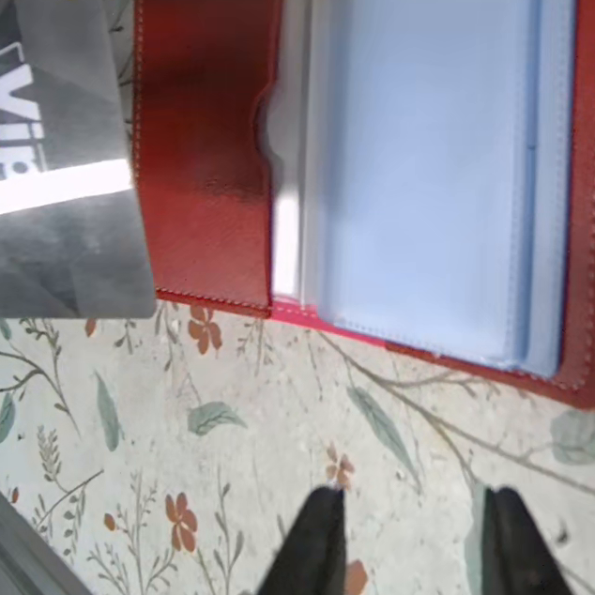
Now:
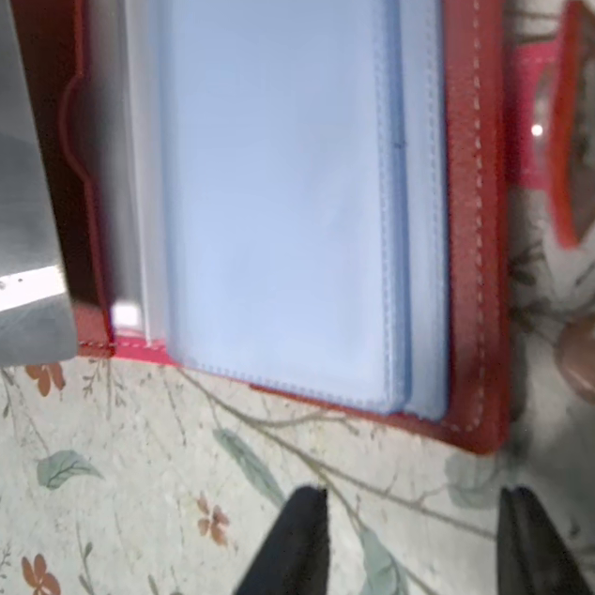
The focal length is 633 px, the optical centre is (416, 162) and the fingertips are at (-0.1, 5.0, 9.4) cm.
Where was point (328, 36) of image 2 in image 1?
[477, 62]
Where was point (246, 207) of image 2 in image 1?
[398, 197]
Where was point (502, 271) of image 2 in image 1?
out of view
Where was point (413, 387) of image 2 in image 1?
[528, 351]
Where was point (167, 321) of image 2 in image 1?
[321, 290]
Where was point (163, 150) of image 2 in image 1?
[332, 149]
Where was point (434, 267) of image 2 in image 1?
[554, 249]
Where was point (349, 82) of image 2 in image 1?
[493, 97]
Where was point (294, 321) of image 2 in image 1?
[430, 291]
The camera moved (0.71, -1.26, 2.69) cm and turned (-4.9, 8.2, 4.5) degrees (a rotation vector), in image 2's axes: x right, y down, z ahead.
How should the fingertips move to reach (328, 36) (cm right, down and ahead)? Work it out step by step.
Same point in image 1: (477, 62)
Lens distortion: small
Corrected for the turn = (477, 62) rotated by (4.9, -8.2, -4.5) degrees = (376, 5)
Shift in x = 376 - 328 = 48 px
Pixels from centre = 376 - 416 = -40 px
Depth = (focal length · move right - pixels from centre · move ahead) / shift = (633 · 0.71 - (-40) · 2.69) / 48 = (449.43 - (-107.6)) / 48 = 557.03 / 48 = 11.6 cm
Right of the camera = (x - centre x) · depth / focal length = (328 - 416) · 11.6 / 633 = -1.6 cm
Down from the camera = (y - centre y) · depth / focal length = (36 - 162) · 11.6 / 633 = -2.3 cm
Offset = (right, down, depth) - fingertips = (-1.6, -2.3, 11.6) - (-0.1, 5.0, 9.4) = (-1.5, -7.3, 2.2) cm
Would closing now pinch that exact spot? no
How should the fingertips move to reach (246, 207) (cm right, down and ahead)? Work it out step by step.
Same point in image 1: (398, 197)
Lens distortion: small
Corrected for the turn = (398, 197) rotated by (4.9, -8.2, -4.5) degrees = (307, 148)
Shift in x = 307 - 246 = 61 px
Pixels from centre = 307 - 416 = -109 px
Depth = (focal length · move right - pixels from centre · move ahead) / shift = (633 · 0.71 - (-109) · 2.69) / 61 = (449.43 - (-293.21)) / 61 = 742.64 / 61 = 12.2 cm
Right of the camera = (x - centre x) · depth / focal length = (246 - 416) · 12.2 / 633 = -3.3 cm
Down from the camera = (y - centre y) · depth / focal length = (207 - 162) · 12.2 / 633 = 0.9 cm
Offset = (right, down, depth) - fingertips = (-3.3, 0.9, 12.2) - (-0.1, 5.0, 9.4) = (-3.2, -4.1, 2.8) cm
Would closing now pinch that exact spot? no
